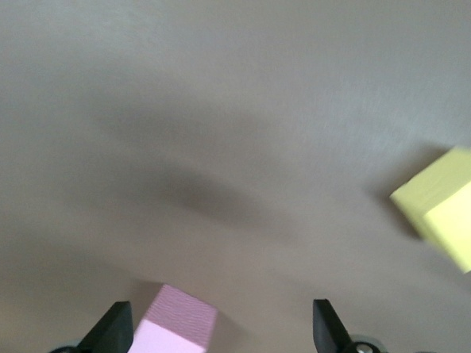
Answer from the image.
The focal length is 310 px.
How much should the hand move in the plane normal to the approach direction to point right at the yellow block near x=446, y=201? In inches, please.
You'd move 6 inches to the right and 2 inches up.
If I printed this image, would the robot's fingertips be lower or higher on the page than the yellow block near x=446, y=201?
In the image, the robot's fingertips appear lower than the yellow block near x=446, y=201.
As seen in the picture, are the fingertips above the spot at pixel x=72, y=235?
No.
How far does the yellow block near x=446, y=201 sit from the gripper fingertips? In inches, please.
The gap is 7 inches.
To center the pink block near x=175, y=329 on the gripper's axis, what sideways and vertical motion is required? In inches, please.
The sideways and vertical offset from the gripper's axis to the pink block near x=175, y=329 is 2 inches to the left and 3 inches down.
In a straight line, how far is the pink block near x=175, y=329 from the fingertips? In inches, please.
About 5 inches straight-line.
